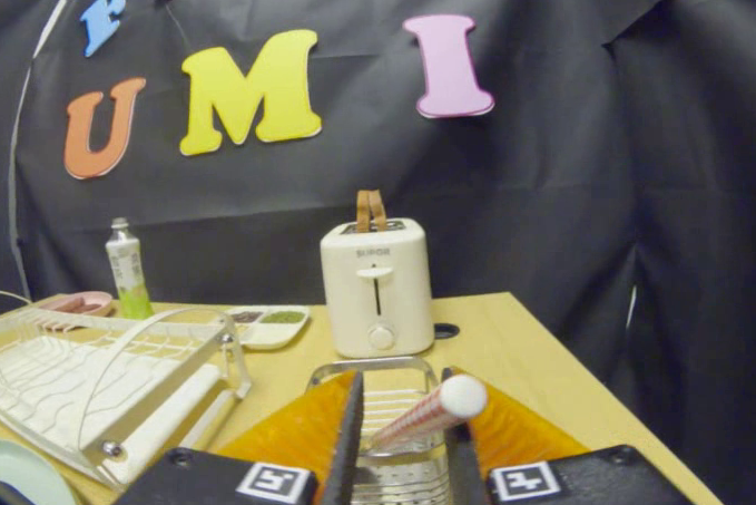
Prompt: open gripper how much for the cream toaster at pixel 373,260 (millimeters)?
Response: 115 millimeters.

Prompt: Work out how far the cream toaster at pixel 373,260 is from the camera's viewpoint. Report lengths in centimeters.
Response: 37.2 centimeters.

